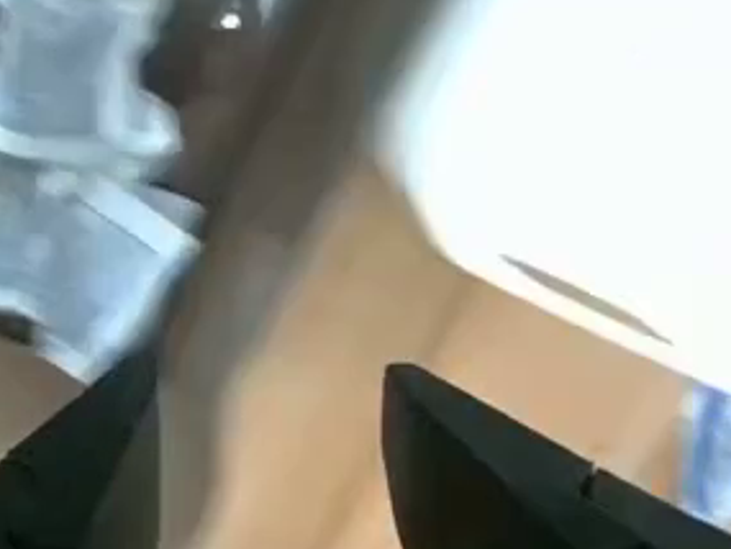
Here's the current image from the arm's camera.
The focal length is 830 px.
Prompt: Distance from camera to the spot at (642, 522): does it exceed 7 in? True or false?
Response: False.

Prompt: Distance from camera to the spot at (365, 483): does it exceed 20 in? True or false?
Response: False.

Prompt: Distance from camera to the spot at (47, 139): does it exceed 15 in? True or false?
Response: False.

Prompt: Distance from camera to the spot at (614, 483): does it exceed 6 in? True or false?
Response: False.

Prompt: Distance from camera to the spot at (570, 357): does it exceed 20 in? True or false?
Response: False.

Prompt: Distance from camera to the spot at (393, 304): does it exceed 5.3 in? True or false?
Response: True.

